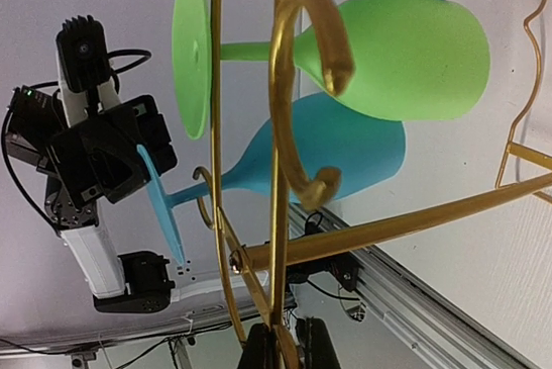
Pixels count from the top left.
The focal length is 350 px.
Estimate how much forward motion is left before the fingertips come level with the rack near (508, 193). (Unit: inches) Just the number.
3.8
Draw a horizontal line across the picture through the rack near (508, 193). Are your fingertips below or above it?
below
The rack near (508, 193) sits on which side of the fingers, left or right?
right
